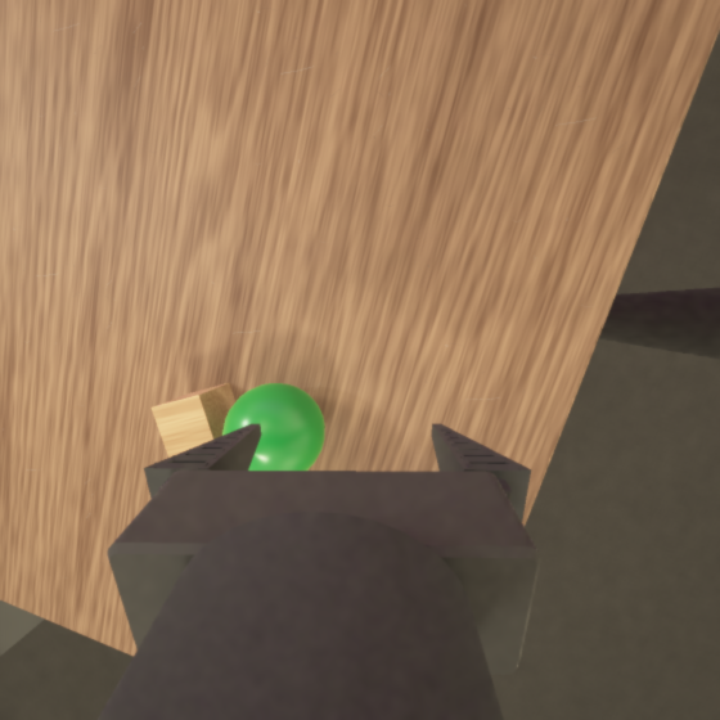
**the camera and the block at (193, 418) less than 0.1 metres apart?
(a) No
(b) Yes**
(a) No

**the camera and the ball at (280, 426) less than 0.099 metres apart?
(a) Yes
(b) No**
(b) No

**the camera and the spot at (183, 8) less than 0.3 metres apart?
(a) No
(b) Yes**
(b) Yes

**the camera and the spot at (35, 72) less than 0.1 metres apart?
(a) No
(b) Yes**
(a) No

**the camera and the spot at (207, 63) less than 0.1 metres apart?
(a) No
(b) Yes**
(a) No

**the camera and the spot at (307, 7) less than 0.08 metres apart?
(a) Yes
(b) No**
(b) No

